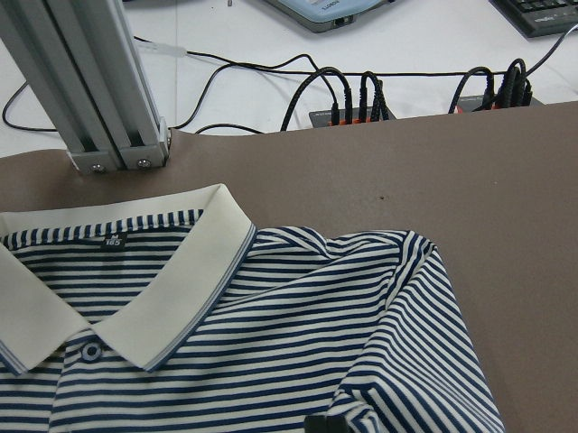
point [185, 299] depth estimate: 25.6 cm
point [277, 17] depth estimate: 62.4 cm
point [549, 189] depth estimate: 31.5 cm
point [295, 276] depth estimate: 27.4 cm
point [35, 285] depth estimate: 25.8 cm
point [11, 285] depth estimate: 25.5 cm
